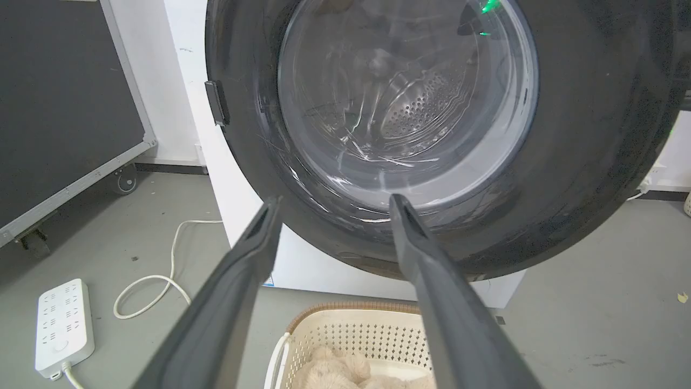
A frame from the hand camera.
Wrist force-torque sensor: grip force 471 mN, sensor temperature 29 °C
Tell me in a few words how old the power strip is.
Can't tell from the photo.
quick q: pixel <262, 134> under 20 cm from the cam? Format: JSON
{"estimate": false}
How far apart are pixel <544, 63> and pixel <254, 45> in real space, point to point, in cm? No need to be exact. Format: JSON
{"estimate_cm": 36}
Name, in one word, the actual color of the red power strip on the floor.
White
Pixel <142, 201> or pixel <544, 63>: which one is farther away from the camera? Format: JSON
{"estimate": "pixel <142, 201>"}
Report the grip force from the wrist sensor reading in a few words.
471 mN
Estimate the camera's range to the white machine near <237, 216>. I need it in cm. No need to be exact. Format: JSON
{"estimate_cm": 51}
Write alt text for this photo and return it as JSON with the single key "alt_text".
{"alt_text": "Two gripper fingers in front of a front-loading washing machine, with a basket of fluffy items on the grey floor below."}
